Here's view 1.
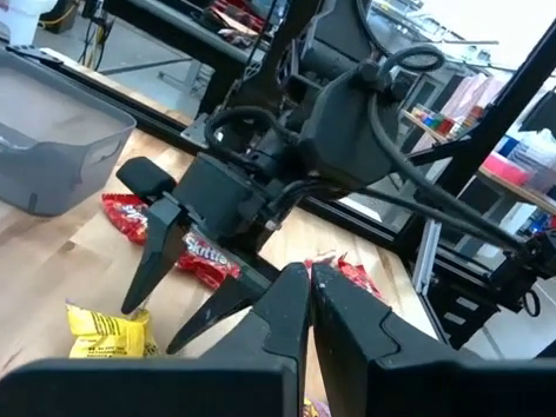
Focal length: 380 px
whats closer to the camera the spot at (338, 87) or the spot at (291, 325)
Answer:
The spot at (291, 325).
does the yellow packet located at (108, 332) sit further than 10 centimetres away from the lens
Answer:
Yes.
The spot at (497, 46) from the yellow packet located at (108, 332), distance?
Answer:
451.5 centimetres.
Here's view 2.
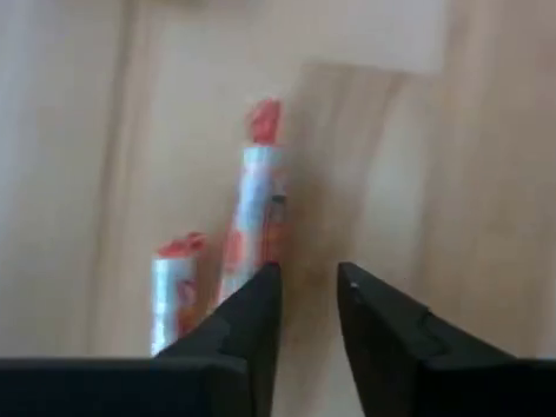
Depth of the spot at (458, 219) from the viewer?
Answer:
11.9 centimetres.
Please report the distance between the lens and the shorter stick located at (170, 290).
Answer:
11.4 centimetres.
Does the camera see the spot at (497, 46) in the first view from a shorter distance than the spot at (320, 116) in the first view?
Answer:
No.
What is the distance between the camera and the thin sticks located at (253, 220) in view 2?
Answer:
11.7 centimetres.
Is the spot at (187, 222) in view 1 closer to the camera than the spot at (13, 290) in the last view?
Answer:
No.
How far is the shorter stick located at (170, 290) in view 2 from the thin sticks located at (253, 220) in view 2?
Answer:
3.3 centimetres.
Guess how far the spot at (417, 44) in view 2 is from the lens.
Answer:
12.0 centimetres.
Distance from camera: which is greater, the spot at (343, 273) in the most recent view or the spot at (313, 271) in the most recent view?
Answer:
The spot at (313, 271) in the most recent view.
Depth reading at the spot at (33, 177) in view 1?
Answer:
32.4 centimetres.
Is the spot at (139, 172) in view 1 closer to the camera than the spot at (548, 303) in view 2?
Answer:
No.
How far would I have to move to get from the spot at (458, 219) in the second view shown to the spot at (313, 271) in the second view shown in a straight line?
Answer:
4.8 centimetres.
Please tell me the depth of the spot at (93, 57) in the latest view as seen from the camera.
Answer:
12.0 centimetres.
